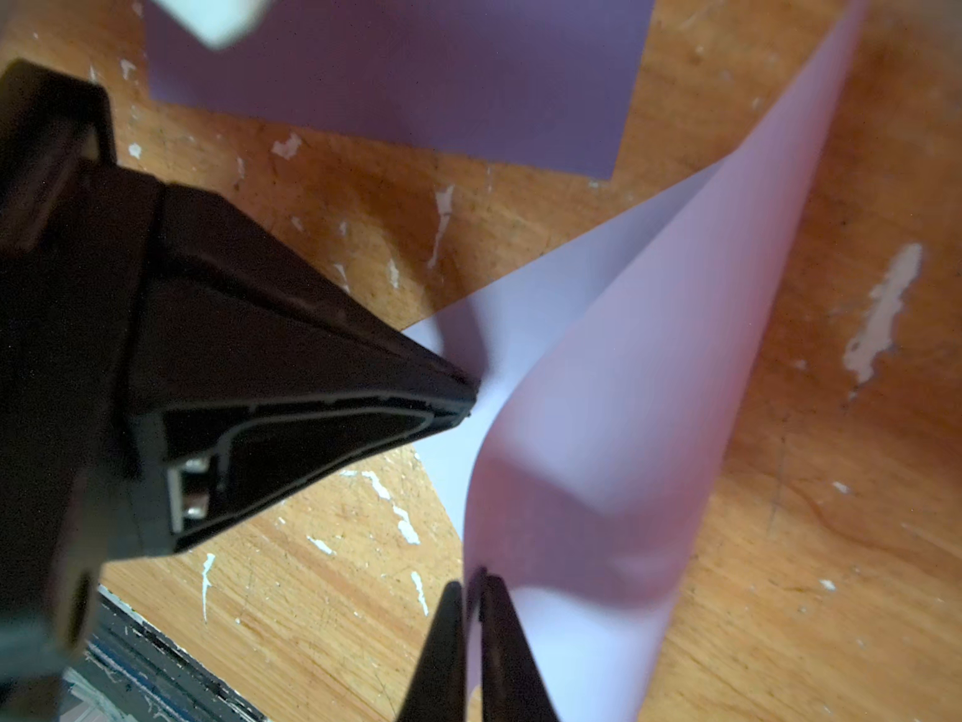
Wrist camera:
Operator: How far must the end effector move forward until its tips are level with the lilac paper near (487,79), in centimetres? Round it. Digits only.
Robot: 6
Operator: Identify whether the end effector should move up or down in the wrist image to point at the lilac paper near (487,79).
Robot: up
